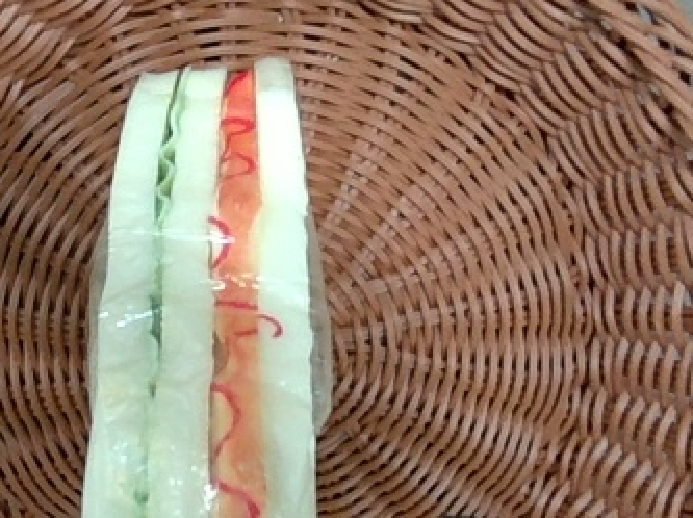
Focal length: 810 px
| the sandwich @ column 200, row 363 distance from the surface at column 456, row 483 | 137 mm |
| the surface at column 198, row 352 distance from the surface at column 304, row 67 | 115 mm |
| the surface at column 577, row 421 distance from the surface at column 515, row 67 | 121 mm |
| the surface at column 67, row 173 distance from the surface at column 415, row 398 | 136 mm |
